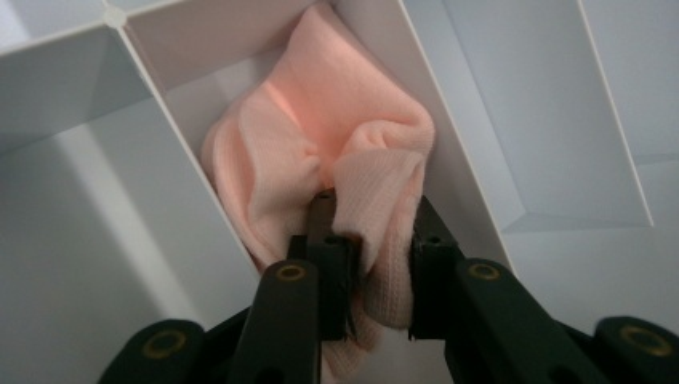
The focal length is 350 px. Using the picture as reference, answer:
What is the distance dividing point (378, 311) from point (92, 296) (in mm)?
89

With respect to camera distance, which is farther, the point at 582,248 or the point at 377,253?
the point at 582,248

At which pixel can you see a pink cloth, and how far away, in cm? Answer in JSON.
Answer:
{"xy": [321, 151], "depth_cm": 8.9}

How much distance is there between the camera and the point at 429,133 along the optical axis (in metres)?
0.078

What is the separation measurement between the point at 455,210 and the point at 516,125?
2.49 inches

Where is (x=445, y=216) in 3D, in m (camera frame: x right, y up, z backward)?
(0.030, -0.007, -0.098)

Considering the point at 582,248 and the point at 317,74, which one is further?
the point at 582,248

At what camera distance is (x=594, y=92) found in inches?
4.41

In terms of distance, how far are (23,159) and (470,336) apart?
12.4 cm

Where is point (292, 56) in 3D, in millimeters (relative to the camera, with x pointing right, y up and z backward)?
(-12, 35, -89)

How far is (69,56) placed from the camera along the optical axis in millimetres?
67

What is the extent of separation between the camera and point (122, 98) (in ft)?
0.324

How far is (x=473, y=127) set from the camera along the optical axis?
0.149 meters

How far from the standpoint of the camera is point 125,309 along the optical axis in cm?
10.7

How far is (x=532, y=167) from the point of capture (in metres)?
0.145

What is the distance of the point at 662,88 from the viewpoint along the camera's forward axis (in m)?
0.143

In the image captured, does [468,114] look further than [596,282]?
No

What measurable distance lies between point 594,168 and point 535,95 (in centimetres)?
3.4
